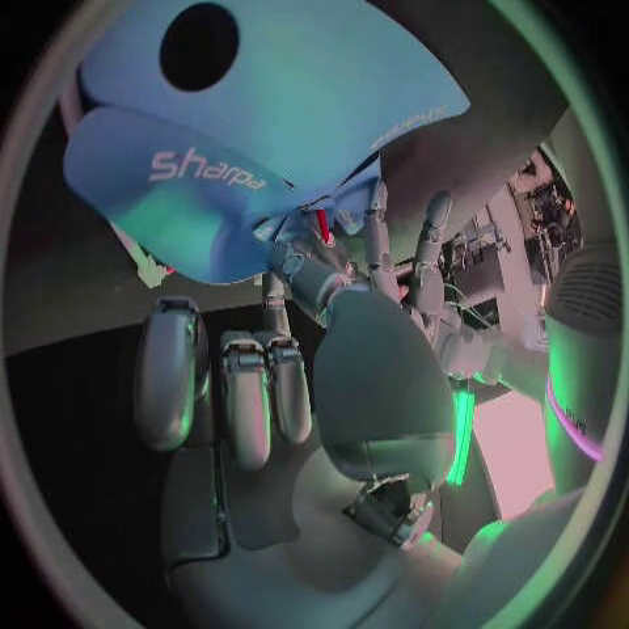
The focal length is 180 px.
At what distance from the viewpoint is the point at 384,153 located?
110 millimetres

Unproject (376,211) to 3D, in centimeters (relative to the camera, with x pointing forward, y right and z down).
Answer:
(13.9, 5.8, -7.2)

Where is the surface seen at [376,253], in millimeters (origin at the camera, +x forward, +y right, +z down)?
(148, 59, -43)

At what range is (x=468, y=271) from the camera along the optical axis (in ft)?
3.37

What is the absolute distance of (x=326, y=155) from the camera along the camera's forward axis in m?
0.10

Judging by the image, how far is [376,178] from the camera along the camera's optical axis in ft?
0.44

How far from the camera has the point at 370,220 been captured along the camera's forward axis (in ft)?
0.47

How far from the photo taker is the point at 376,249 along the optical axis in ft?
0.48

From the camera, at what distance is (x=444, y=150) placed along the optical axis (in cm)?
10.9

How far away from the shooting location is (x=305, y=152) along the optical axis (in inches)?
3.63

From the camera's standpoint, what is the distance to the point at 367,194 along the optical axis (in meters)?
0.14

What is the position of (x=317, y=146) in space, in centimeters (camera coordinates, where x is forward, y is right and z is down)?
(9.0, 0.5, -8.2)
